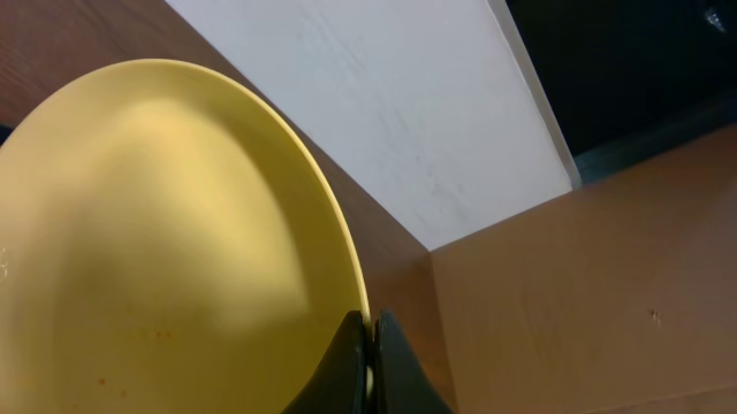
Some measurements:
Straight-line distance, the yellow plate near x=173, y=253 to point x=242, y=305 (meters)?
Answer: 0.031
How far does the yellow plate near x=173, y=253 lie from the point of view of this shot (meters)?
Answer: 0.131
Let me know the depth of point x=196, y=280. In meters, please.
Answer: 0.129
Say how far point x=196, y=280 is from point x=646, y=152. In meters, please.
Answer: 0.852
